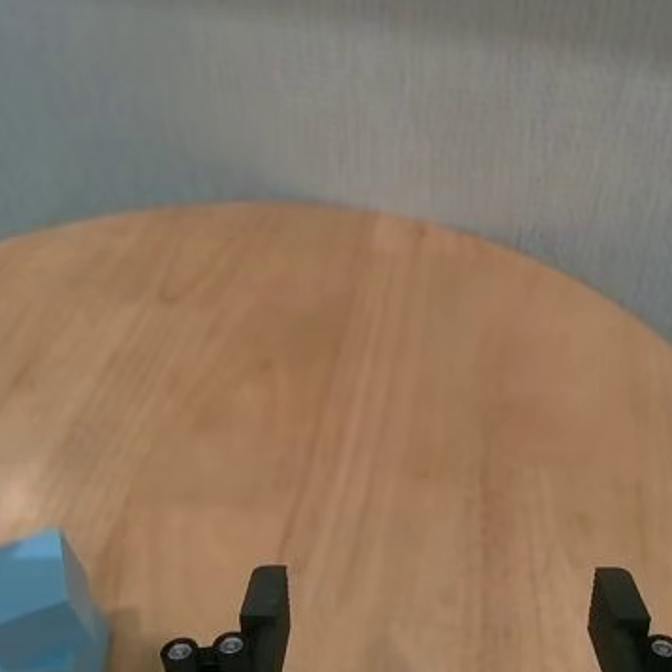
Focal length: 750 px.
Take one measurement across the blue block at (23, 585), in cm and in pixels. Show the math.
Real size: about 4.2 cm
Edges: (9, 545), (50, 660)
Size in pixels = sqrt((50 - 9)^2 + (660 - 545)^2) = 122 px
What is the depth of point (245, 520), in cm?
32.5
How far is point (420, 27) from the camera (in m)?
0.40
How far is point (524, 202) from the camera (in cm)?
44.4
